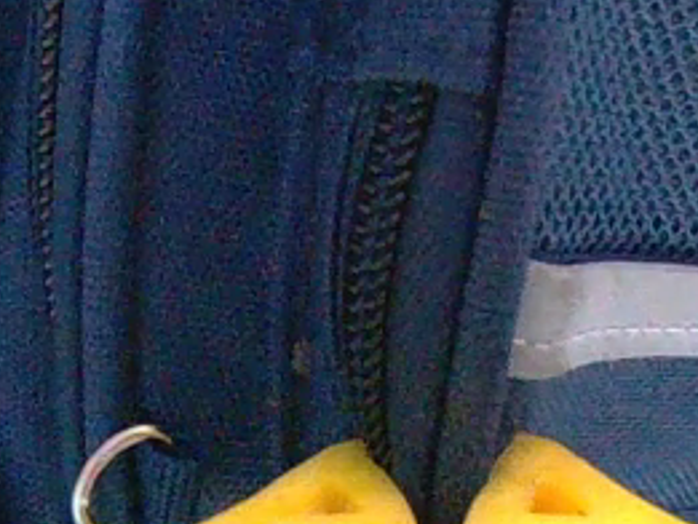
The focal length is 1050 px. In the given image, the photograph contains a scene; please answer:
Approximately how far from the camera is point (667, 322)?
0.110 metres

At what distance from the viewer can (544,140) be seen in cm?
8.4

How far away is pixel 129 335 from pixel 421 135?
4.7 centimetres

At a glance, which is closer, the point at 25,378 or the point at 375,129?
the point at 375,129

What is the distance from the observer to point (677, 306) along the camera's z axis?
0.362ft

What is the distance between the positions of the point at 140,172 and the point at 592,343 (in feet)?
0.164

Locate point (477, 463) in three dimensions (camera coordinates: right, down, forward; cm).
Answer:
(1.1, 1.6, 8.9)

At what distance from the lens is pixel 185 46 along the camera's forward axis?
10.8 cm

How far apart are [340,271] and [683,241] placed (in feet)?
0.126

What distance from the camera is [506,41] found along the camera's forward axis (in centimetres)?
8.3

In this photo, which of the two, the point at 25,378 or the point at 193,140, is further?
the point at 25,378

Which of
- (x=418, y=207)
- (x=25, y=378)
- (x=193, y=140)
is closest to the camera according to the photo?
(x=418, y=207)

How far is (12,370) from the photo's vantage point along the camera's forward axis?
0.442ft

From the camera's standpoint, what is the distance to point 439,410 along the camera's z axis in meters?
0.089

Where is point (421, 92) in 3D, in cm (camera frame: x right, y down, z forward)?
(0.6, -1.4, 8.6)

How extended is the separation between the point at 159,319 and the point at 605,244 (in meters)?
0.048

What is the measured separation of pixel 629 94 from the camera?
10.0 cm
